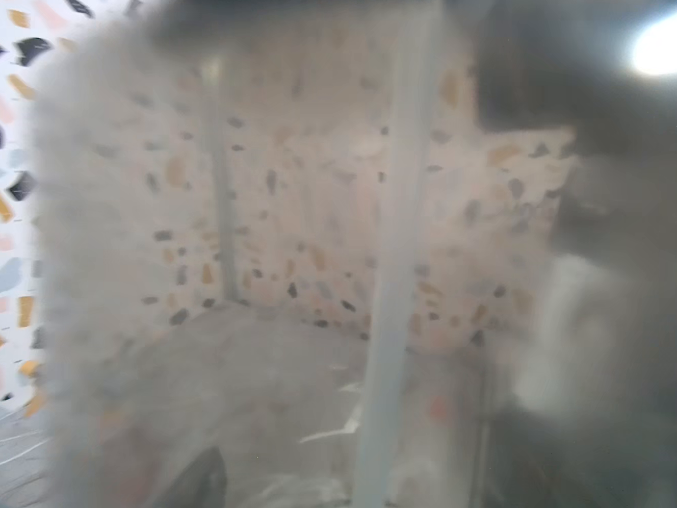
Depth-wise, of the spot at x=56, y=397 and the spot at x=78, y=59, the nearer is the spot at x=56, y=397.
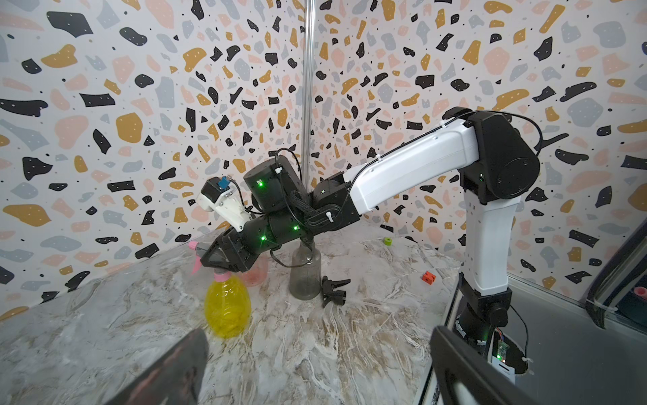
Depth-wise, of the spot at x=421, y=116 and the spot at x=580, y=390, the nearer is the spot at x=580, y=390.
